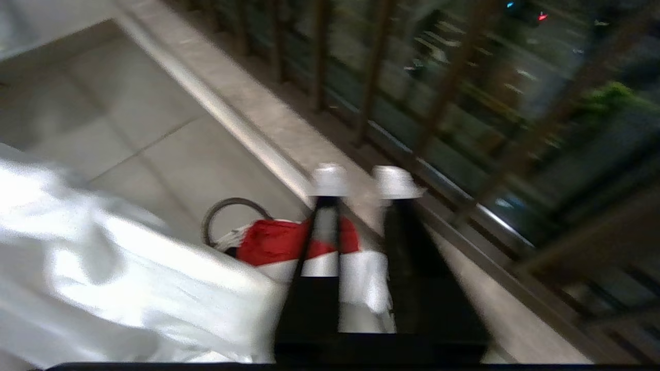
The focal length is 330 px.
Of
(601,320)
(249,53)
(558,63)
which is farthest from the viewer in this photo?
(249,53)

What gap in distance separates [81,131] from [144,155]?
24.8 cm

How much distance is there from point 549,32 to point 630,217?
244 mm

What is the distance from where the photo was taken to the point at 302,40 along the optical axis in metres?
0.685

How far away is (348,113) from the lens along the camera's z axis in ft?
2.337

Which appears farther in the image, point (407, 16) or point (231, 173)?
point (231, 173)

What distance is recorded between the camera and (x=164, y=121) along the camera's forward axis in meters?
1.106

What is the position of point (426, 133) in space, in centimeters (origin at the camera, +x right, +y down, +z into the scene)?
(16.3, -8.8, 56.8)

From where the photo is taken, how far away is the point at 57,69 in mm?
1215

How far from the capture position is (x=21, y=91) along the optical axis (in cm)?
116.6

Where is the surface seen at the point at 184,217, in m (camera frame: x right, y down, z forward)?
(-0.418, 0.090, 0.949)

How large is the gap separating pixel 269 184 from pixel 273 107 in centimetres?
25.3

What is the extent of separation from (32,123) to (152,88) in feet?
1.291

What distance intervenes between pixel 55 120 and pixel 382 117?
3.672 feet

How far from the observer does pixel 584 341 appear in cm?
54.6

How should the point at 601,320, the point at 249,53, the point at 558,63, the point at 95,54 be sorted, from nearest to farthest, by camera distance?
1. the point at 558,63
2. the point at 601,320
3. the point at 249,53
4. the point at 95,54

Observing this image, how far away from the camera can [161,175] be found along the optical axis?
1.012 metres

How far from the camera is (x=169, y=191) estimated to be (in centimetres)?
98.6

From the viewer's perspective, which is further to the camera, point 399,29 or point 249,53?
point 249,53

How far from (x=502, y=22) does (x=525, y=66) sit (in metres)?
0.059

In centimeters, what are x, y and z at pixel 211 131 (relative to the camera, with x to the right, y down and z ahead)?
(-38.9, -17.6, 108.9)

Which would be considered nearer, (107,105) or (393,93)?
(393,93)

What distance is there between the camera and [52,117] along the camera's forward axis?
1110mm
